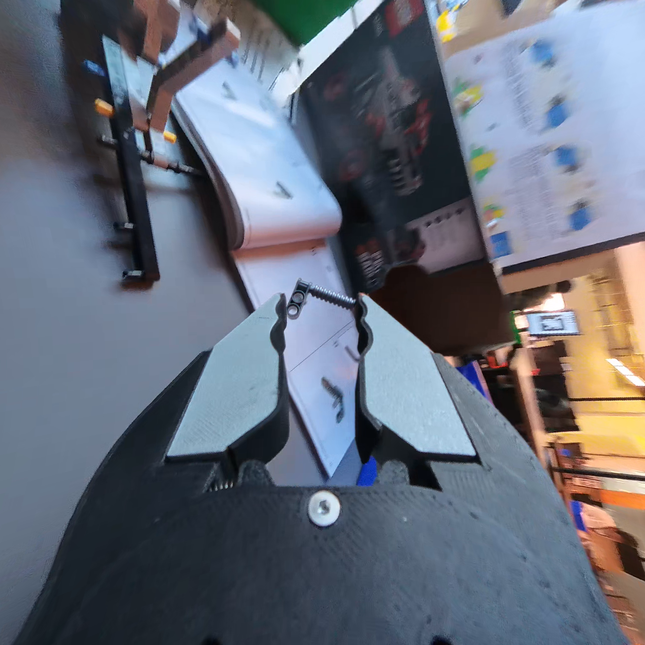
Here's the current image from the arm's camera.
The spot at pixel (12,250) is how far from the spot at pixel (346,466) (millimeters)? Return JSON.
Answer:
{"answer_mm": 262}
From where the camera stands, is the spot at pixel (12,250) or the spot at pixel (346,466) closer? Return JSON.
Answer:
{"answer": "spot at pixel (12,250)"}
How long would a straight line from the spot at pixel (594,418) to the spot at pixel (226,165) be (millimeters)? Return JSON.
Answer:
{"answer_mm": 6670}
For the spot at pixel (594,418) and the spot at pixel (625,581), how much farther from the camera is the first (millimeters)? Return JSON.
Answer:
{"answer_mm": 864}
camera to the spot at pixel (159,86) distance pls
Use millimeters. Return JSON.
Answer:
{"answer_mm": 138}
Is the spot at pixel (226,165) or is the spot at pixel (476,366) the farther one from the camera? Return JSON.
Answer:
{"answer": "spot at pixel (476,366)"}
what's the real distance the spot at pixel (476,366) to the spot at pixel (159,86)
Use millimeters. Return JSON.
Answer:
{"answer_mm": 343}
